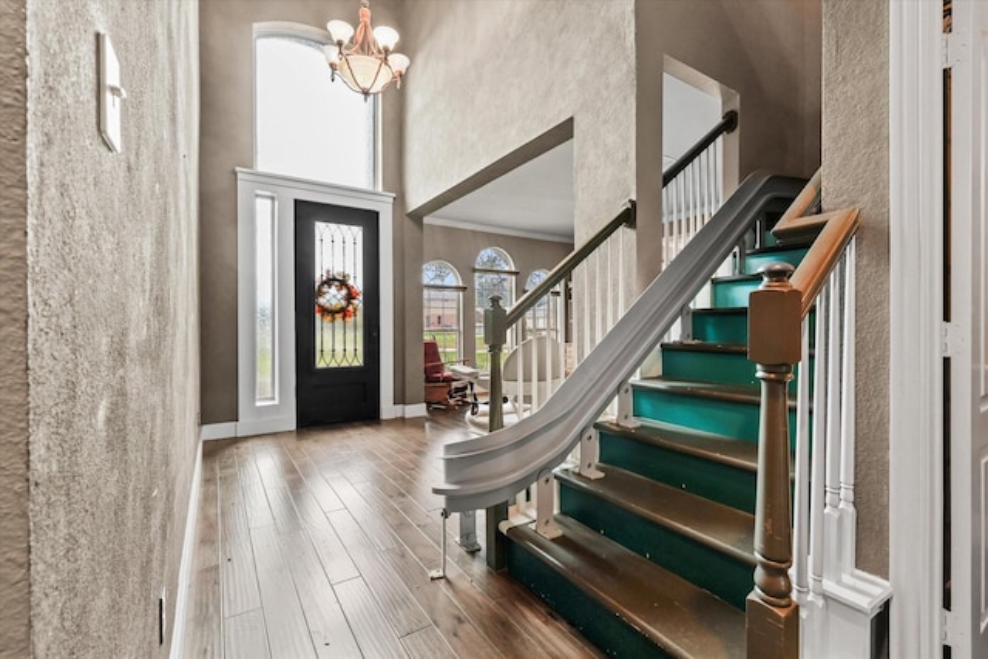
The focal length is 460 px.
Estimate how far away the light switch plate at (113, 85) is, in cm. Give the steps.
Endpoints: (109, 35), (111, 151)
Actual span ≈ 16.9 cm
Apparent span = √((111 − 109)² + (151 − 35)²) = 116 px
Depth = focal length × actual span / apparent span = 460 × 16.9 / 116 = 67.0 cm
